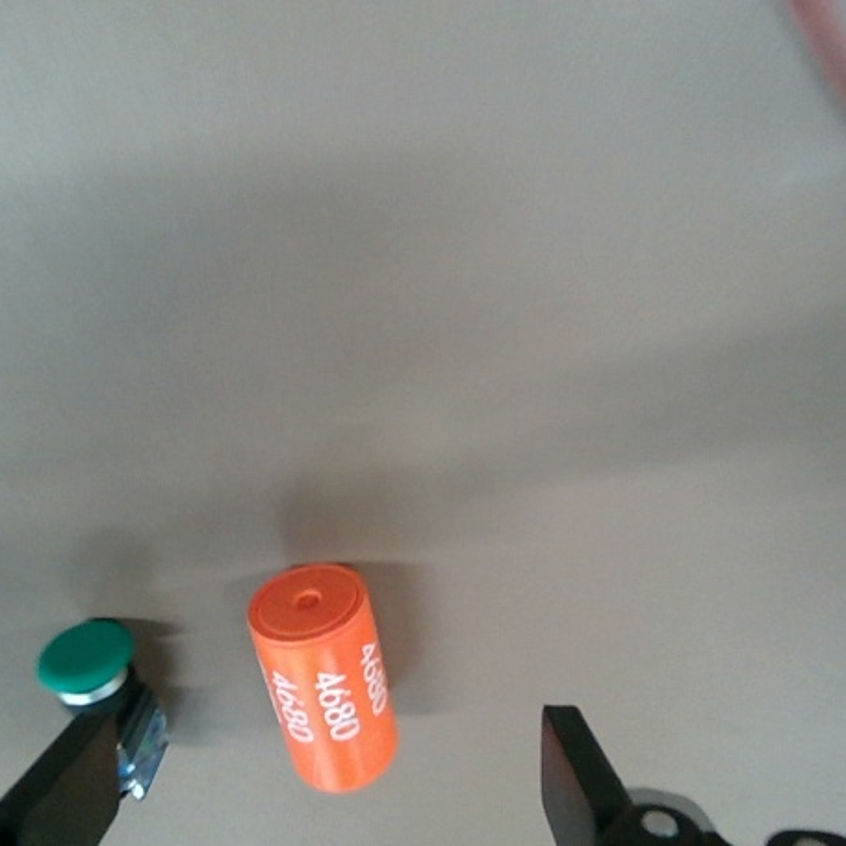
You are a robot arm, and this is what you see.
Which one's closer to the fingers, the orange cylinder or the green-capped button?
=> The orange cylinder.
